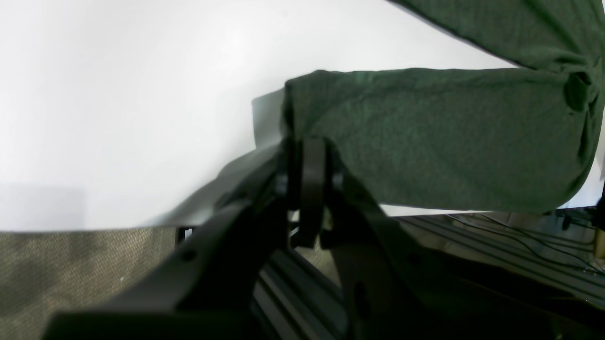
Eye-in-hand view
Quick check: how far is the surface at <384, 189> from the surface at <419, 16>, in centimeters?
12.1 centimeters
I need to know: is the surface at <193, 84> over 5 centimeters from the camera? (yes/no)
yes
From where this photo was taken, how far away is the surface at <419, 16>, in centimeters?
17.4 centimeters
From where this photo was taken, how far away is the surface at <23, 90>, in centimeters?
8.6 centimeters
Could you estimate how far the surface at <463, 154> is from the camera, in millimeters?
201 millimeters
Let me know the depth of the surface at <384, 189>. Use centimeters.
16.4 centimeters
